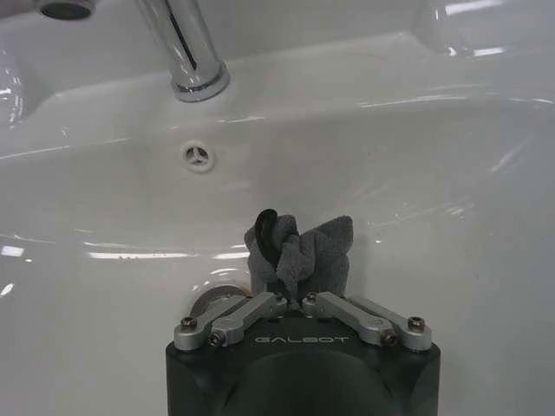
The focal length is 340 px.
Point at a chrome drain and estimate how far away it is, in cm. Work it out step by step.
Pixel: (199, 158)
Endpoints: (198, 141), (198, 172)
Span in the image = 172 - 141 = 31 px
True span ≈ 2.5 cm
Distance from the camera = focal length · true span / span in the image = 340 · 2.5 / 31 = 27.4 cm
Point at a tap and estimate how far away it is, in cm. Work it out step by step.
Pixel: (176, 22)
Endpoints: (165, 52), (208, 34)
Span in the image = √((208 - 165)² + (52 - 34)²) = 47 px
True span ≈ 3.5 cm
Distance from the camera = focal length · true span / span in the image = 340 · 3.5 / 47 = 25.3 cm
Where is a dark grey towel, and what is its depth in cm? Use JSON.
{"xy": [313, 264], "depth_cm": 20.3}
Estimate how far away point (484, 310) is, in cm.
21.4
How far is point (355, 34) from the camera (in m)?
0.278
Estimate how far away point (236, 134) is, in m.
0.254
